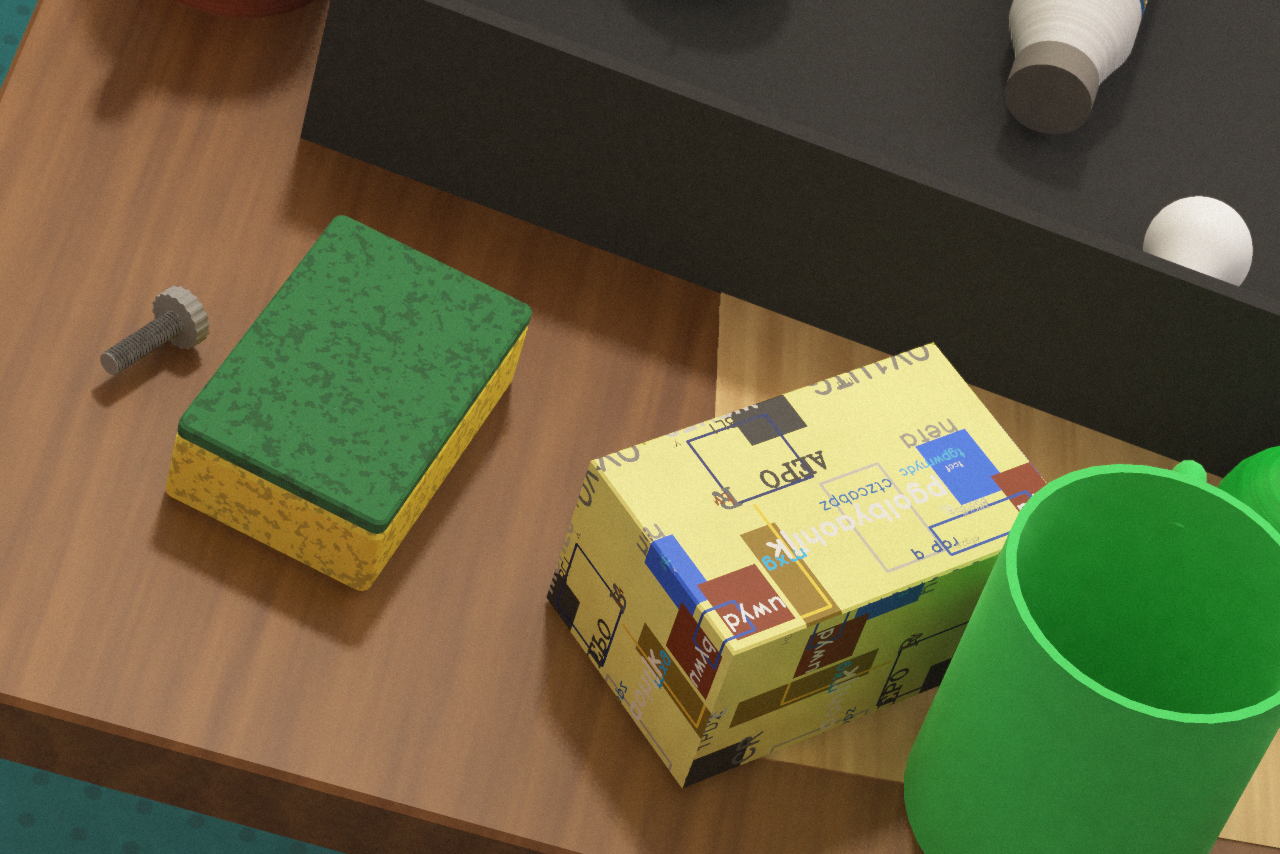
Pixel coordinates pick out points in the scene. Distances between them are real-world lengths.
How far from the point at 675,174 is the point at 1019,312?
117 mm

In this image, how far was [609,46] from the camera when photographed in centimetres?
135.5

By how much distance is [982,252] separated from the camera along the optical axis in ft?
4.103

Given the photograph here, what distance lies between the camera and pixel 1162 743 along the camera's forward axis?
108.2 centimetres

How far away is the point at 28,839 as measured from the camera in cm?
196.6

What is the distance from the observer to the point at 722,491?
114.9cm

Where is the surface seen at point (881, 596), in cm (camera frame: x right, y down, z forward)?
(6.8, 4.8, 113.6)

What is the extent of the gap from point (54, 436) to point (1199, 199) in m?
0.388

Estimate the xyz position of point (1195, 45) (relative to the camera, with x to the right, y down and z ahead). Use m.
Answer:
(0.197, -0.135, 1.423)

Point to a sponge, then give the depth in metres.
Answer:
[347, 402], 1.183 metres

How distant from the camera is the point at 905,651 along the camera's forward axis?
1.172 metres

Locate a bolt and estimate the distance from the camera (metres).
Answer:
(166, 326), 1.214 metres

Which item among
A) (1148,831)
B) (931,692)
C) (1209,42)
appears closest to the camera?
(1148,831)

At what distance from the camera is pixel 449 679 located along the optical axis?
1.166m

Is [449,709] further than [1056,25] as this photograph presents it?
No

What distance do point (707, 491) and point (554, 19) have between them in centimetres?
26.7

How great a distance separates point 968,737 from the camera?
1125 mm

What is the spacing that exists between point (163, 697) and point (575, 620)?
0.125m

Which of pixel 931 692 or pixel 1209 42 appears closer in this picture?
pixel 931 692
